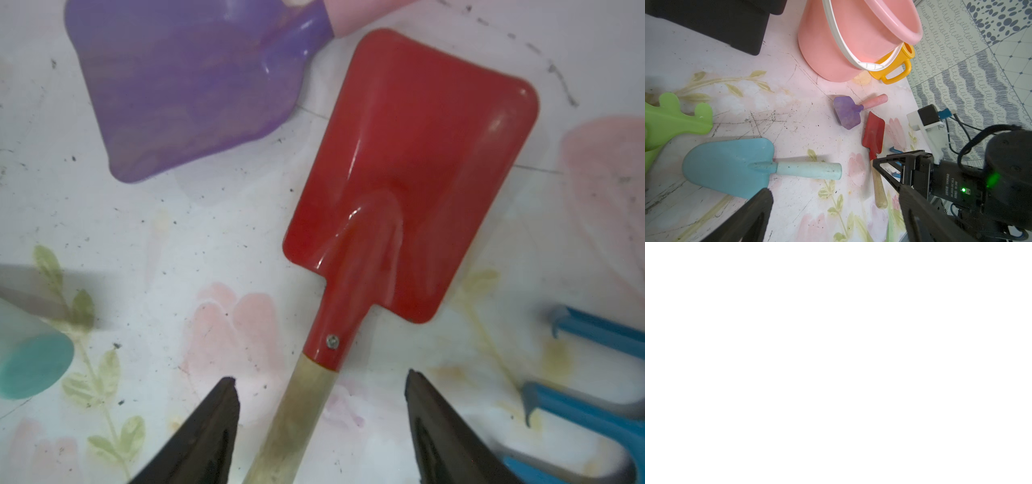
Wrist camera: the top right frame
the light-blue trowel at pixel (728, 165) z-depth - 16.8 centimetres
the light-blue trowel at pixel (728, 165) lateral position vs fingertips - 13.2 centimetres to the left
